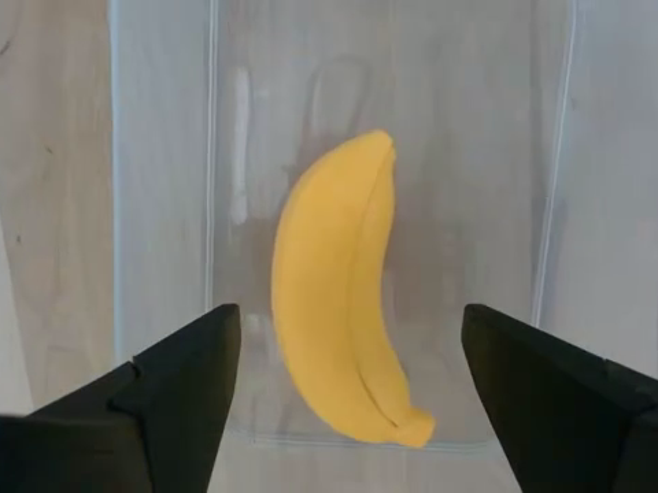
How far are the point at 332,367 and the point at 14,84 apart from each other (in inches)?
5.38

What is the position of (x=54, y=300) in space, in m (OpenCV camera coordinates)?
(-0.097, 0.019, 0.152)

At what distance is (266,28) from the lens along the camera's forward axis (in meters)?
0.140

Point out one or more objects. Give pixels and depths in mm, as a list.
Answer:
- yellow banana (344,322): 116 mm

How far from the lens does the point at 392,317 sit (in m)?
0.154

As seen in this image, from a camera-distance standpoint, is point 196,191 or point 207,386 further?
point 196,191

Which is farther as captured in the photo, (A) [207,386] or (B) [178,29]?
(B) [178,29]

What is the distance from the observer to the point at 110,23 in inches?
5.47

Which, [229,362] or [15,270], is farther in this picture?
[15,270]

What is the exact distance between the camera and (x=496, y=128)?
0.476 feet

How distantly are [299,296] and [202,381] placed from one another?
40mm

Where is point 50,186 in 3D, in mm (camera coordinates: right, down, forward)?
(-94, -20, 146)

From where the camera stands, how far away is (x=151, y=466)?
6.1cm

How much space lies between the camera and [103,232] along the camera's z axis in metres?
0.149

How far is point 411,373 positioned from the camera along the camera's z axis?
0.156 m

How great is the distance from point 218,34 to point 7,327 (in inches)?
4.94

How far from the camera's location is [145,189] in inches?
5.77

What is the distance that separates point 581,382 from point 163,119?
13.5cm
